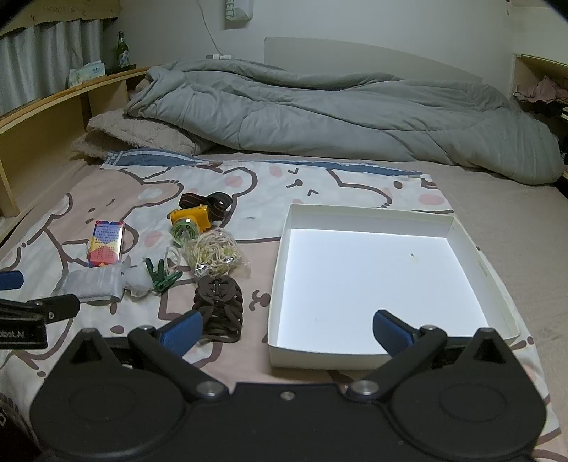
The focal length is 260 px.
### Find the difference in distance from the camera, the spot at (74, 184) versus the spot at (256, 211). (Unit: inches) Leave out the unit.
4.3

### Find the difference in distance from the camera, the spot at (270, 279) versus the white tray at pixel (355, 358). (Unit: inches) Leave out the unit.
5.4

### Find the difference in distance from the camera, the spot at (173, 47) versus the spot at (277, 140). (Unit: inches) Leave out the unit.
9.0

### Which has the larger distance to the camera, the spot at (131, 209) or the spot at (493, 123)?
spot at (493, 123)

### If you measured straight from the spot at (493, 123) to the white tray at pixel (355, 358) with a ruler, what would you get in inches? Leave out the unit.
43.9

### Give me the direct distance from the spot at (131, 209) to the spot at (173, 47). (Unit: inches) Leave out the unit.
42.8

